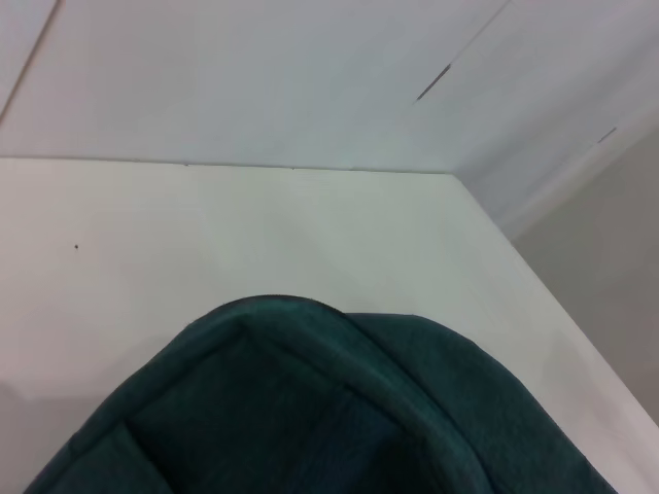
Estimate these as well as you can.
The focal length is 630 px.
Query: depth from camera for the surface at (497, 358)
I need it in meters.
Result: 0.620 m, roughly.
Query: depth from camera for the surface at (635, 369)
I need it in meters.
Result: 1.584 m, roughly.
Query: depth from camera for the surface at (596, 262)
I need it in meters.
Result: 1.593 m, roughly.
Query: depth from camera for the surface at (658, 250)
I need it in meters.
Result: 1.516 m, roughly.
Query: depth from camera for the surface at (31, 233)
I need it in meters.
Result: 0.354 m, roughly.
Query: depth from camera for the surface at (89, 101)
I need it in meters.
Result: 0.370 m, roughly.
